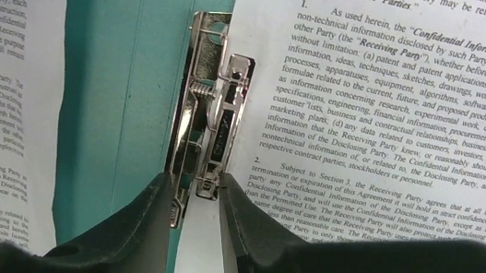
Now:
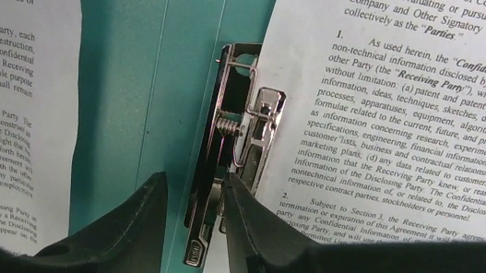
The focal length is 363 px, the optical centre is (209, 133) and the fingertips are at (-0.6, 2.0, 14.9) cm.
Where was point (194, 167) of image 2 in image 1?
[170, 131]
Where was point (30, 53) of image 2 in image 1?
[23, 19]
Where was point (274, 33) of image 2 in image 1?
[243, 3]
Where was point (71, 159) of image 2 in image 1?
[57, 118]
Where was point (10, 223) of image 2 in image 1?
[3, 183]
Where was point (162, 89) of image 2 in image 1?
[142, 54]
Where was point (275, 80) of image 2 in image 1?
[245, 47]
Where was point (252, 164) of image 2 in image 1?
[224, 127]
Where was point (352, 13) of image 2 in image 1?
out of view
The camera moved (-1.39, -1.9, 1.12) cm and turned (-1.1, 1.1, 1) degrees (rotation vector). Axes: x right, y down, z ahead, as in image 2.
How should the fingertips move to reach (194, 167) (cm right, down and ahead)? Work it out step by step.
In image 1: (170, 131)
Lens distortion: small
With the camera's turn undone = (170, 131) rotated by (1.1, -1.1, -1) degrees = (163, 125)
Disparity in y = 125 − 167 = -42 px
Pixels from centre = 125 − 133 = -8 px
Depth = (focal length × move down − pixels from centre × move ahead) / disparity = (363 × (-1.9) − (-8) × 1.12) / (-42) = (-689.7 − (-8.96)) / (-42) = -680.74 / (-42) = 16.2 cm
Right of the camera = (x − centre x) × depth / focal length = (194 − 209) × 16.2 / 363 = -0.7 cm
Down from the camera = (y − centre y) × depth / focal length = (167 − 133) × 16.2 / 363 = 1.5 cm
From the fingertips = (right, down, depth) − fingertips = (-0.7, 1.5, 16.2) − (-0.6, 2.0, 14.9) = (-0.1, -0.5, 1.3) cm
Is that point where the fingertips would close? maybe
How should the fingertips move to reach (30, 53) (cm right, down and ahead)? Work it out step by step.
In image 1: (23, 19)
Lens distortion: small
With the camera's turn undone = (23, 19) rotated by (1.1, -1.1, -1) degrees = (11, 13)
Disparity in y = 13 − 53 = -40 px
Pixels from centre = 13 − 133 = -120 px
Depth = (focal length × move down − pixels from centre × move ahead) / disparity = (363 × (-1.9) − (-120) × 1.12) / (-40) = (-689.7 − (-134.4)) / (-40) = -555.3 / (-40) = 13.9 cm
Right of the camera = (x − centre x) × depth / focal length = (30 − 209) × 13.9 / 363 = -6.9 cm
Down from the camera = (y − centre y) × depth / focal length = (53 − 133) × 13.9 / 363 = -3.1 cm
From the fingertips = (right, down, depth) − fingertips = (-6.9, -3.1, 13.9) − (-0.6, 2.0, 14.9) = (-6.3, -5.1, -1.0) cm
Is that point where the fingertips would close? no
